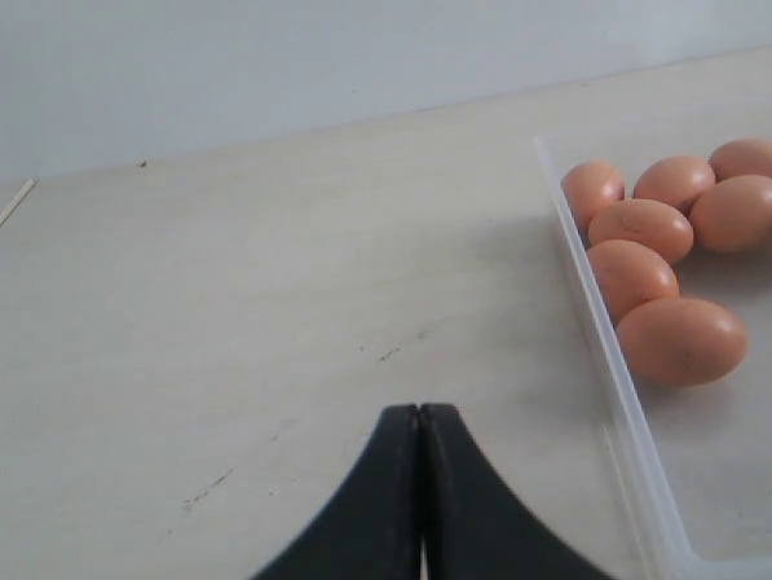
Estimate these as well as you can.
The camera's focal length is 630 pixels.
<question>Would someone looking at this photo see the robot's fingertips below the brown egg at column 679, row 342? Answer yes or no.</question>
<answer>Yes.</answer>
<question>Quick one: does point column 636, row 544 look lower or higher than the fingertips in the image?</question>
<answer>Lower.</answer>
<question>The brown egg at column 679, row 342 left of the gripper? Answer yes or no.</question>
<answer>No.</answer>
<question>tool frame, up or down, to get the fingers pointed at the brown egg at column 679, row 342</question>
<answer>Down.</answer>
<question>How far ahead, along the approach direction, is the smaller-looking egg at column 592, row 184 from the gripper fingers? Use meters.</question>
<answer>Approximately 0.291 m.</answer>
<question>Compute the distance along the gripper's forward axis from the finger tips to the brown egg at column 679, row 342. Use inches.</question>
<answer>Approximately 6.3 in.</answer>
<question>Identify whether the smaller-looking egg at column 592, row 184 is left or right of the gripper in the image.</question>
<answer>Right.</answer>
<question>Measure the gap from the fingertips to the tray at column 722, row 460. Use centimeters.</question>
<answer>Approximately 21.6 cm.</answer>
